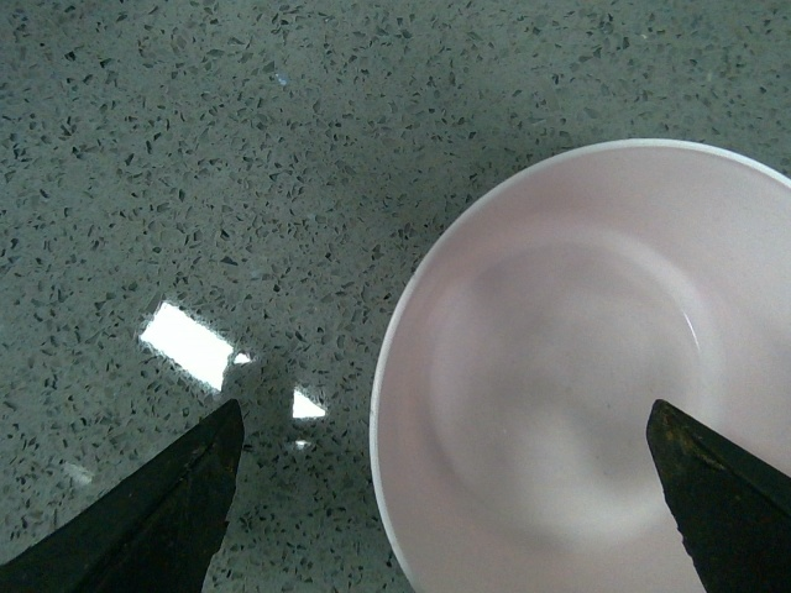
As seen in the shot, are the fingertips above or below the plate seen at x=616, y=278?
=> The fingertips appear below the plate seen at x=616, y=278 in the shot.
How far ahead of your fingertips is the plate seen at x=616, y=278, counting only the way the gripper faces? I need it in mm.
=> I'd say 50 millimeters.
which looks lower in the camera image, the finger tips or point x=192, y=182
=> In the camera image, the finger tips appear lower than point x=192, y=182.
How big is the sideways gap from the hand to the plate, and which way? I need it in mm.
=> Approximately 55 millimeters right.
